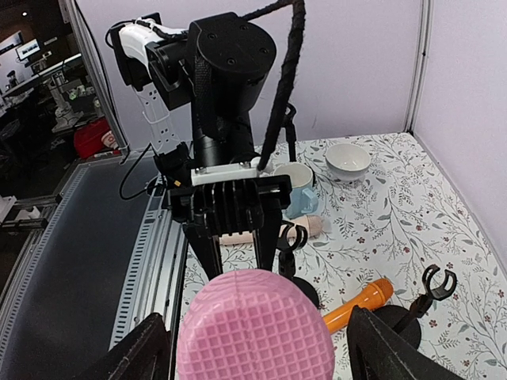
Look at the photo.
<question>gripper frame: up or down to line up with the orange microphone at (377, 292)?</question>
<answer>Down.</answer>
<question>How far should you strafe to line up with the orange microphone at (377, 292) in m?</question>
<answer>0.210 metres to the right.</answer>
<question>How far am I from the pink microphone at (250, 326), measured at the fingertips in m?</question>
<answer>0.037 metres.</answer>
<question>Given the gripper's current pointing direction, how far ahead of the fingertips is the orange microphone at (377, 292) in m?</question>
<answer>0.229 metres.</answer>
